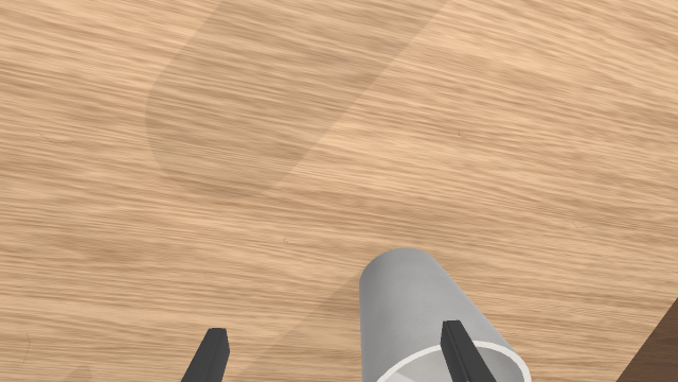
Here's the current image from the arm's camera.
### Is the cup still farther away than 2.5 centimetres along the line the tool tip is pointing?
Yep

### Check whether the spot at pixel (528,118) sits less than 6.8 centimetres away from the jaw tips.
Nope

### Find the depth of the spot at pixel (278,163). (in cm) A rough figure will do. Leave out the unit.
20

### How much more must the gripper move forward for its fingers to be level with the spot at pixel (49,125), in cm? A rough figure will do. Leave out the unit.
9

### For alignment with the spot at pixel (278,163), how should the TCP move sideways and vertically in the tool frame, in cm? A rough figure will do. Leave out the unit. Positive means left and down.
+3, -2

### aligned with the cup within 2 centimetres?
Nope

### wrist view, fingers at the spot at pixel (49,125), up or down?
up

